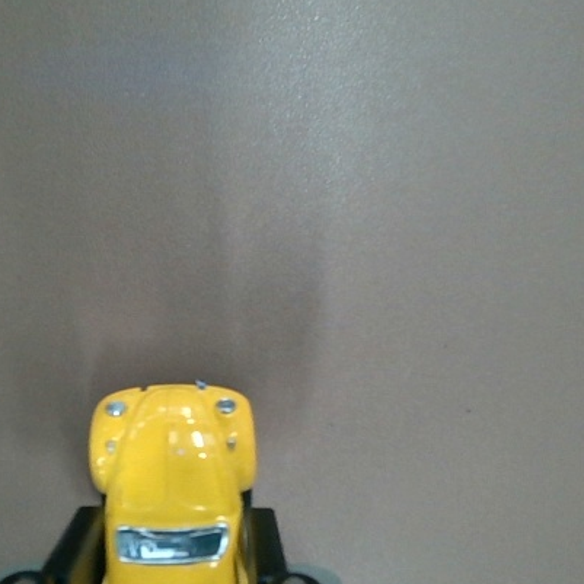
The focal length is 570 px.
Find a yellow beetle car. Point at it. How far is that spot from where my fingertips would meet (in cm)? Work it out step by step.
Where the fingertips would meet: pixel (180, 539), depth: about 16.4 cm
Yellow beetle car: pixel (174, 447), depth: about 14.6 cm
Ahead = object depth - fingertip depth = 14.6 - 16.4 = -1.8 cm
Right of the fingertips: about 0.0 cm
Down from the fingertips: about -3.0 cm
Distance = sqrt(ahead^2 + right^2 + down^2) = sqrt((-1.8)^2 + 0.0^2 + (-3.0)^2) = 3.5 cm
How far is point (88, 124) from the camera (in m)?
0.17
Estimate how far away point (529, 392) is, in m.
0.18
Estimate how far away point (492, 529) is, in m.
0.18
